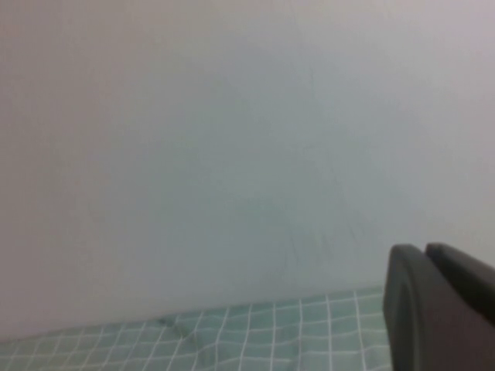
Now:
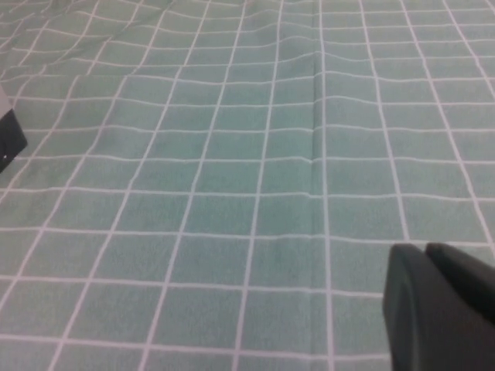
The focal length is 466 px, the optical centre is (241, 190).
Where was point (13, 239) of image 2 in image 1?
out of view
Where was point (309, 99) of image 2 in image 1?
out of view
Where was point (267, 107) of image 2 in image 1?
out of view
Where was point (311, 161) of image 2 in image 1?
out of view
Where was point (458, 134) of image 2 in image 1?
out of view
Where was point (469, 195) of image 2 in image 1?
out of view
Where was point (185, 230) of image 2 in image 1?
out of view
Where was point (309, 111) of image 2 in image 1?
out of view
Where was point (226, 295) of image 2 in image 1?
out of view
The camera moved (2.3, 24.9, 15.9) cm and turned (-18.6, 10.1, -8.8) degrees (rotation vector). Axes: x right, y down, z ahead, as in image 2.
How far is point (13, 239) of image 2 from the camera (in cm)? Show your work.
Match in image 1: out of view, so can't triangulate
Depth ~ 31.5 cm
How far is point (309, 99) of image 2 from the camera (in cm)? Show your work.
Match in image 1: out of view, so can't triangulate
Depth ~ 41.1 cm
